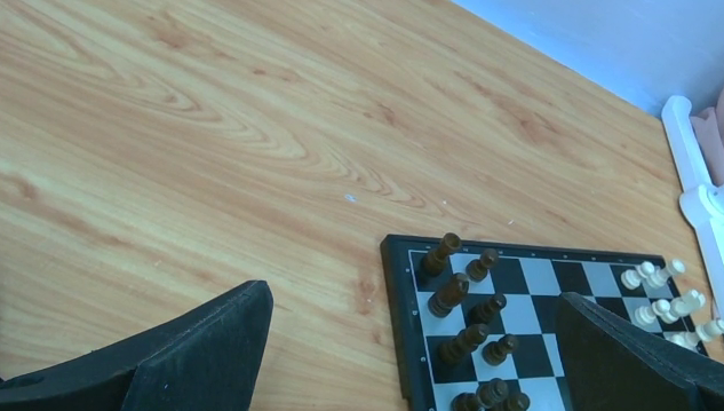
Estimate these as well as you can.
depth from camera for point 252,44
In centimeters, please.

around 44.2 centimeters

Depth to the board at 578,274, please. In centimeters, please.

around 38.8 centimeters

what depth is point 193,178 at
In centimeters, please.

around 34.8 centimeters

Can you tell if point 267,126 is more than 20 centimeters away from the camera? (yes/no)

yes

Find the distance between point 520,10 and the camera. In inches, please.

around 23.9 inches

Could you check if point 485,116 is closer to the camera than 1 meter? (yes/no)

yes

